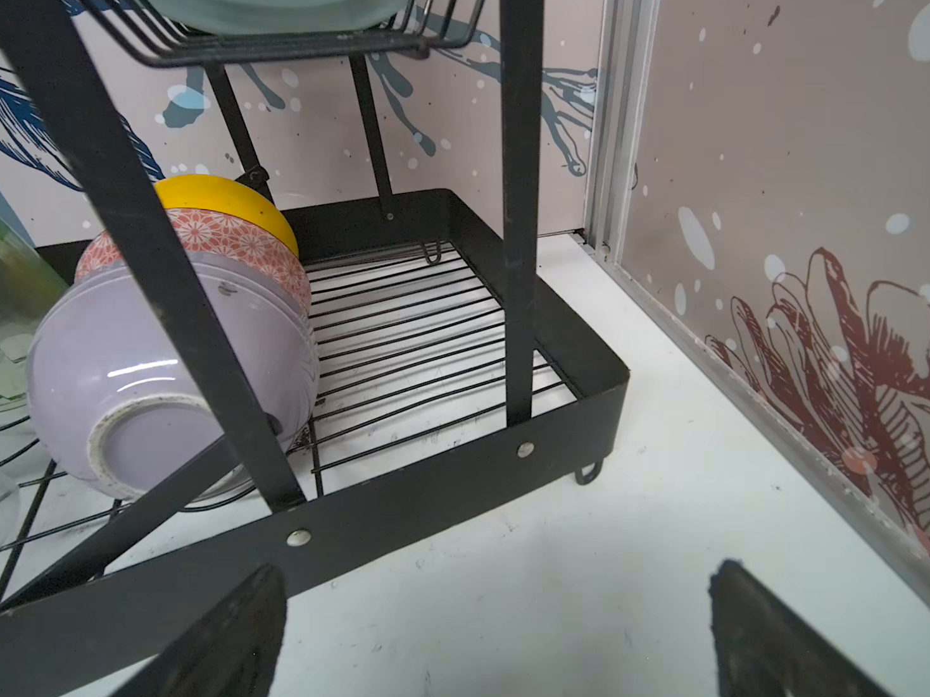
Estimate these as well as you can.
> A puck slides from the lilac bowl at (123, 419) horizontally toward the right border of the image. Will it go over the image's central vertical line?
Yes
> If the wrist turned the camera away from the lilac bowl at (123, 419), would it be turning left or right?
Right
